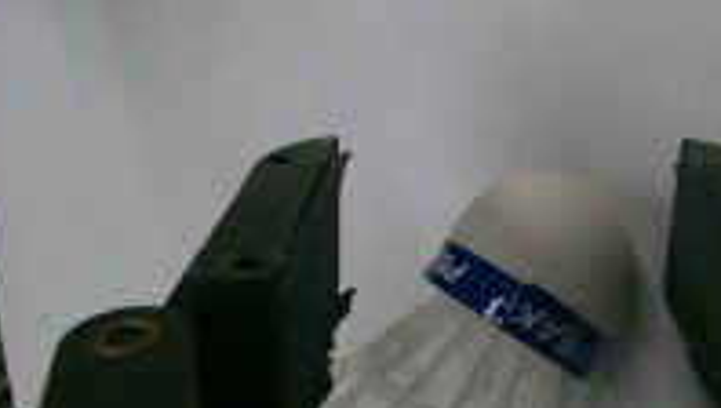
I want the one farther from the camera, the spot at pixel (x=278, y=49) or the spot at pixel (x=489, y=140).
=> It's the spot at pixel (x=278, y=49).
What distance separates the spot at pixel (x=489, y=140) from the spot at pixel (x=278, y=49)? No need to be exact.
=> It's about 57 mm.
Which is closer to the camera if you compare the spot at pixel (x=511, y=162) and the spot at pixel (x=162, y=315)?
=> Going with the spot at pixel (x=162, y=315).
Give me the depth of the spot at pixel (x=613, y=5). No need to be exact.
=> Roughly 120 mm.
At what distance from the camera does the spot at pixel (x=522, y=162) appear? No need to be exact.
=> Looks like 127 mm.
the depth at the spot at pixel (x=580, y=151)? No need to be exact.
=> Looks like 121 mm.
What is the Euclidean distance between the spot at pixel (x=511, y=162) and the spot at pixel (x=522, y=162)? No need to be exact.
=> About 2 mm apart.
